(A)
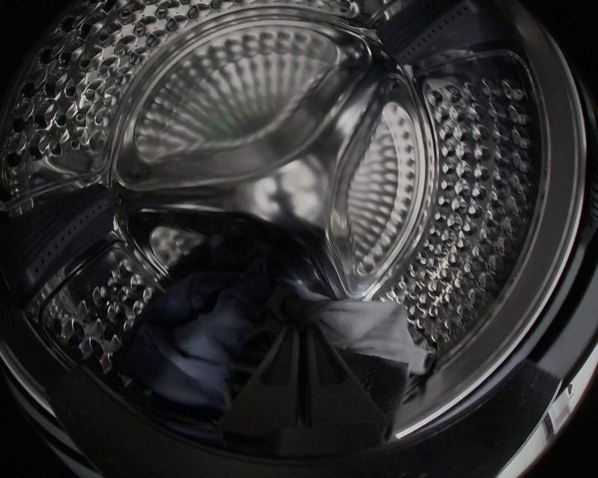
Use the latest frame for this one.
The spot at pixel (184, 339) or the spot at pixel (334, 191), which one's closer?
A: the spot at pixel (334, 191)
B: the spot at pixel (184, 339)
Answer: B
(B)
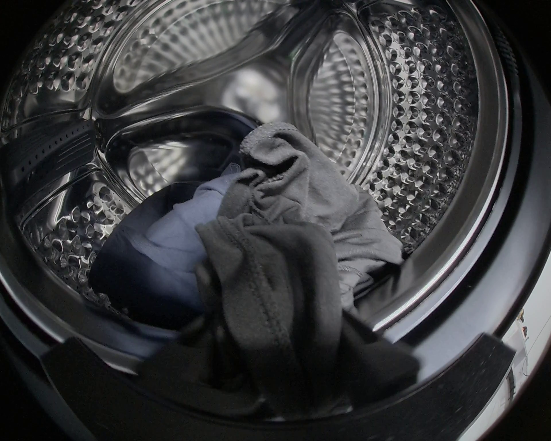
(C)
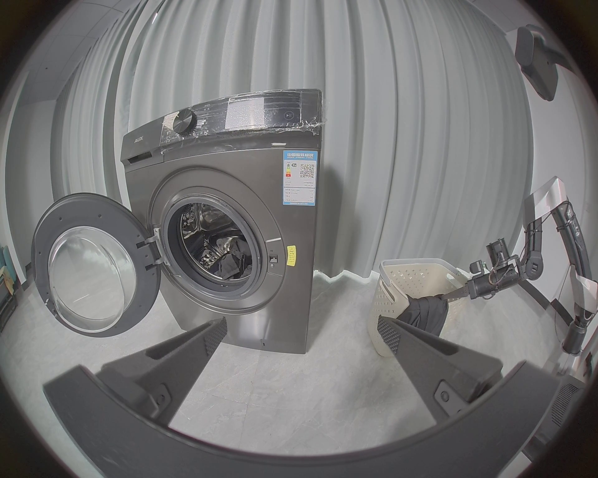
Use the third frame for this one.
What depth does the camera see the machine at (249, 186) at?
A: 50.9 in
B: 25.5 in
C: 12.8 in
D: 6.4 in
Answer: C
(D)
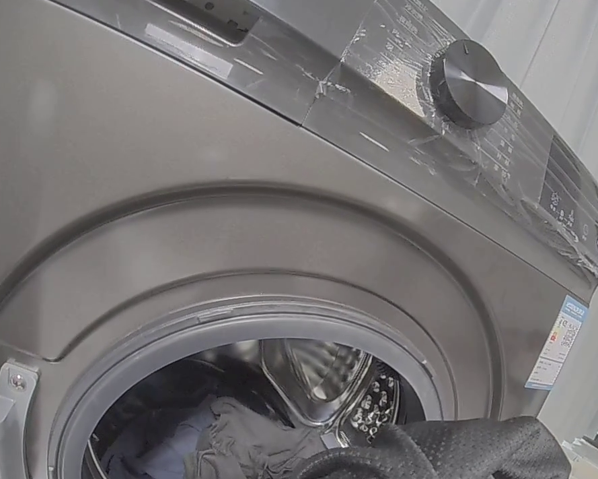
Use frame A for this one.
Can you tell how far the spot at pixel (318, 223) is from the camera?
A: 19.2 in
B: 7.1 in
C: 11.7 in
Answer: B
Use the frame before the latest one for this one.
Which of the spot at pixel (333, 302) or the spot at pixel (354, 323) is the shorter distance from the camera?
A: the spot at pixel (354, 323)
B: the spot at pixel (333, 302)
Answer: A
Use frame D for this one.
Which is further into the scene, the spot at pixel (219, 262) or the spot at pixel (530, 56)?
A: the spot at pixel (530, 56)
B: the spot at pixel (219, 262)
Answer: A
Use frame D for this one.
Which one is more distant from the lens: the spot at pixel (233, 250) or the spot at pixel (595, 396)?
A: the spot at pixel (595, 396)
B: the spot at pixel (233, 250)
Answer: A
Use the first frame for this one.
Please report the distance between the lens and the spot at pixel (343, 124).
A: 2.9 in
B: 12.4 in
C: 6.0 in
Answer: C
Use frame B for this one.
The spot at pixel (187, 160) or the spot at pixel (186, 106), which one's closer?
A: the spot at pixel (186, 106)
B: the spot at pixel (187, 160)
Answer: A
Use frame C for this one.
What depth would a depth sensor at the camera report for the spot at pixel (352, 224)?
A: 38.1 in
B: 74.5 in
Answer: A
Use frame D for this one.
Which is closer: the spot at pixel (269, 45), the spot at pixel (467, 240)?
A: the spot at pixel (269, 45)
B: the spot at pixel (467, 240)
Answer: A
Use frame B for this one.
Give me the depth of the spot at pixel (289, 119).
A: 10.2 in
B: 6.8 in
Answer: B
